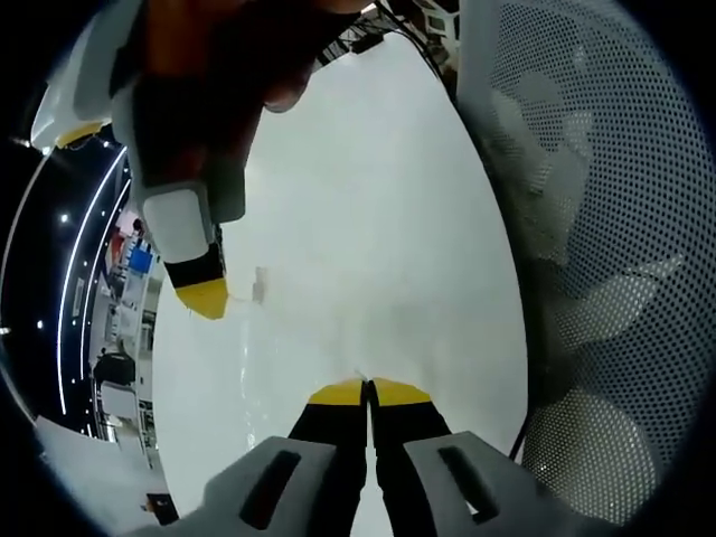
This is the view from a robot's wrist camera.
- Can you tell how far the surface at x=396, y=245 is from the camera?
- about 20.0 cm
- Checking: how far is the surface at x=235, y=153 from my camera right now?
- about 7.5 cm
- What's the depth to the surface at x=201, y=225?
- about 6.5 cm
- Estimate how far from the lens the surface at x=275, y=270 is.
- about 28.2 cm
